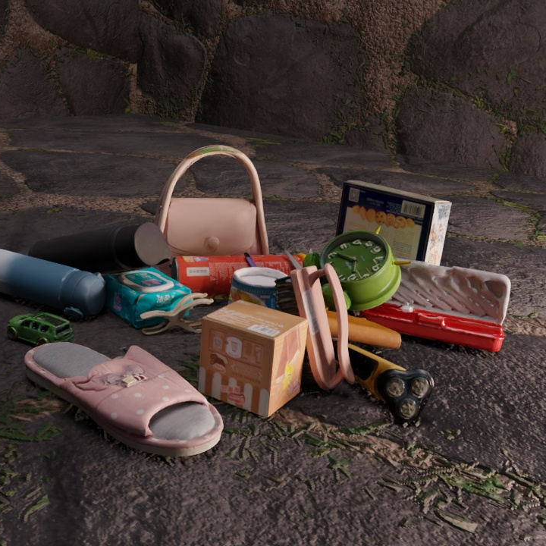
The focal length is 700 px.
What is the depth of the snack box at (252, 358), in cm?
77.9
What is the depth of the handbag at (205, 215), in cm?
110.6
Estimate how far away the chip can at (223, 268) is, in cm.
108.0
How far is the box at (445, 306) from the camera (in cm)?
99.5
